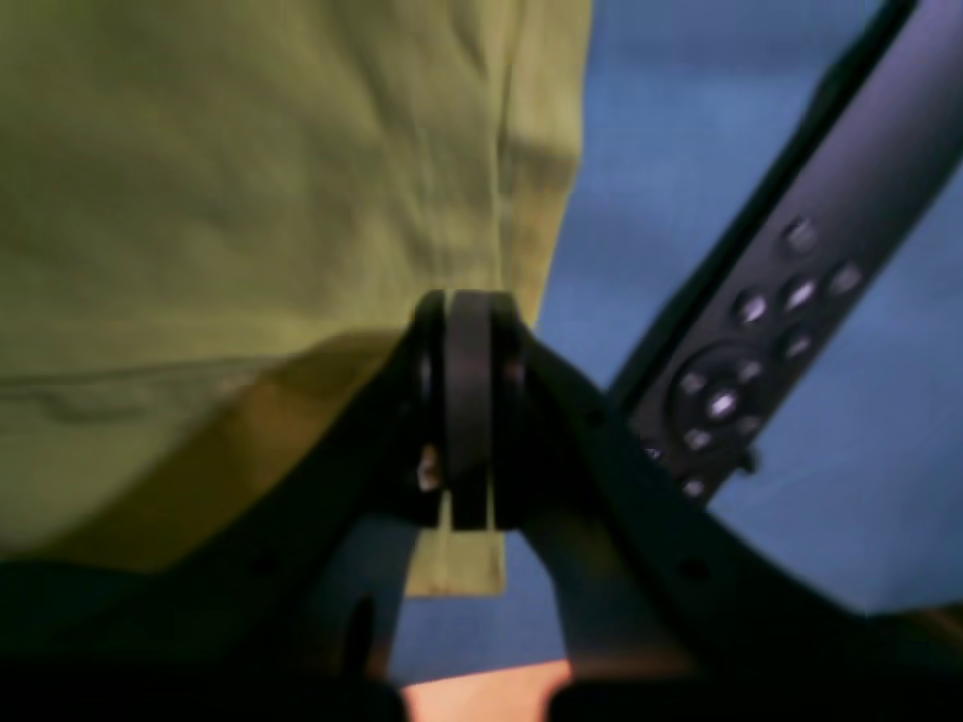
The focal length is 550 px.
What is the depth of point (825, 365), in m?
0.164
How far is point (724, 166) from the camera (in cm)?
13.9
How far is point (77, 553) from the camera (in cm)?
12.8
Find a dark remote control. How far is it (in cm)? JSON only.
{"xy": [905, 106], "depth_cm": 13.5}
